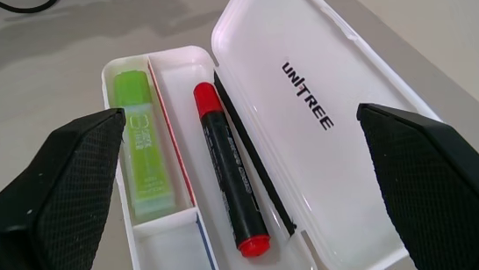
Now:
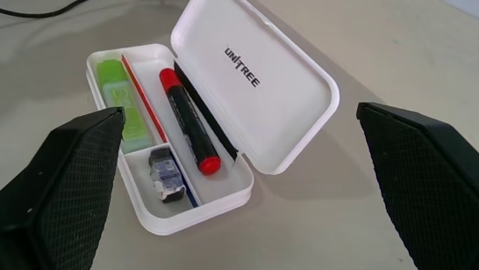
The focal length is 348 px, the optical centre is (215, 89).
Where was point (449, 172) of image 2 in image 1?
on the gripper
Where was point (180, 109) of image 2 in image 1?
[217, 151]
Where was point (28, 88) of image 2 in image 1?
[34, 106]
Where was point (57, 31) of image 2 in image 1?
[78, 24]
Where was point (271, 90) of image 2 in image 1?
[352, 141]
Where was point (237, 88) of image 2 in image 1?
[299, 126]
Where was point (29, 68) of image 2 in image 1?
[39, 76]
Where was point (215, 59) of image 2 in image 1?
[269, 77]
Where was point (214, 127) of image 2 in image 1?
[263, 177]
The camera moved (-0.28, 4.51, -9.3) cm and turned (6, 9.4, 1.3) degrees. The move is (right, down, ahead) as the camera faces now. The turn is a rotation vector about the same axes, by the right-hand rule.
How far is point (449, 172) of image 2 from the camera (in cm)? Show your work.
Same point in image 1: it moves with the camera, so can't triangulate
Estimated depth: about 6.4 cm
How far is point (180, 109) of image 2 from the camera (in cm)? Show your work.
Same point in image 1: (217, 151)
Lens distortion: small
With the camera's turn undone = (217, 151) rotated by (-6, -9.4, -1.3) degrees = (161, 191)
Shift in y = 191 - 109 = 82 px
Pixels from centre = 191 - 89 = 102 px
Depth = (focal length * move down - pixels from centre * move ahead) / shift = (348 * 4.51 - 102 * (-9.3)) / 82 = (1569.48 - (-948.6)) / 82 = 2518.08 / 82 = 30.7 cm
